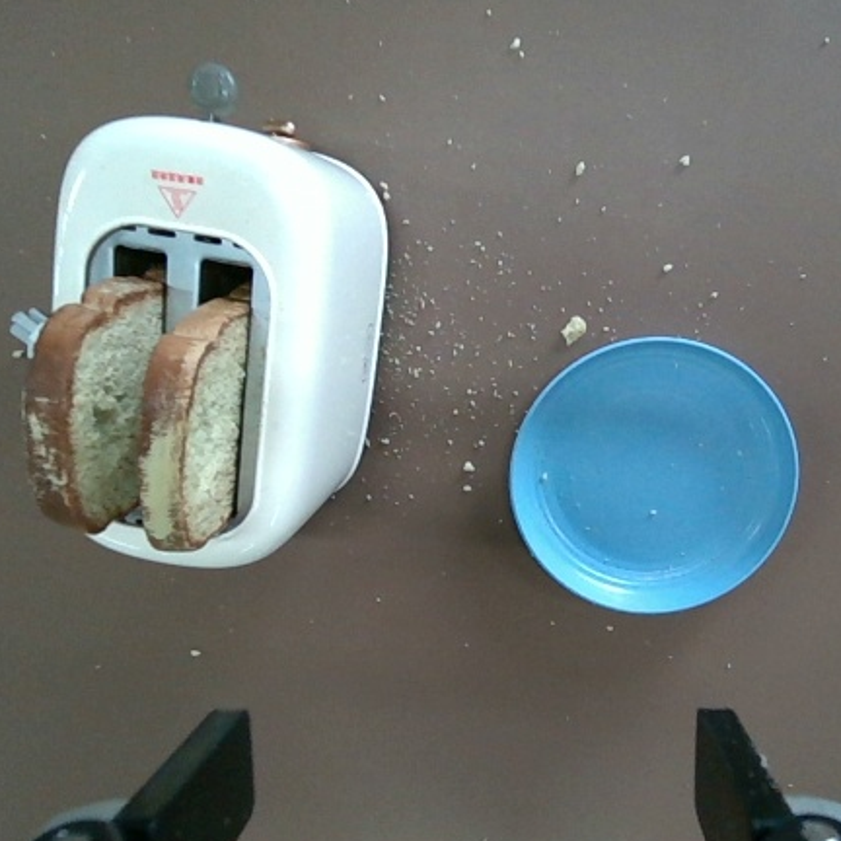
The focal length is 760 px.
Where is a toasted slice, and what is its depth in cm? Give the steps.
Pixel: (86, 372)
Endpoints: (70, 523), (103, 280)
Size in pixels = √((103 − 70)² + (523 − 280)²) = 245 px
Physical size ≈ 10.6 cm
Distance = focal length × physical size ÷ size in pixels = 760 × 10.6 ÷ 245 = 32.9 cm
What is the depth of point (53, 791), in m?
0.608
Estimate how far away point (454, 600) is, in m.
0.565
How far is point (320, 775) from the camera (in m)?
0.603
